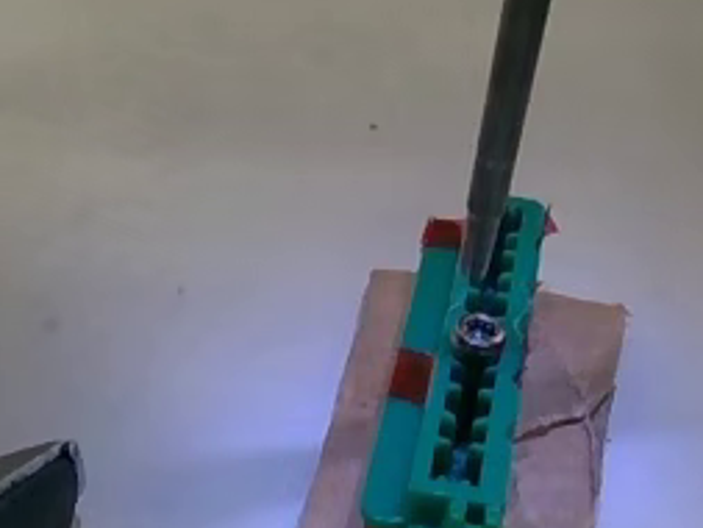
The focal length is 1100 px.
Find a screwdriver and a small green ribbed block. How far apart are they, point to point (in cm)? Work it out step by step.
Screwdriver: pixel (493, 176), depth ≈ 9.8 cm
Small green ribbed block: pixel (443, 448), depth ≈ 8.9 cm
Offset in the image plane ≈ 2.4 cm
Depth offset = 9.8 − 8.9 = 0.9 cm
Total distance = √(offset in the image plane² + depth offset²) = √(2.4² + 0.9²) = 2.6 cm
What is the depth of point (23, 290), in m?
0.133
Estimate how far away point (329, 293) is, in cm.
13.1
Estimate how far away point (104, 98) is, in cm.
16.2
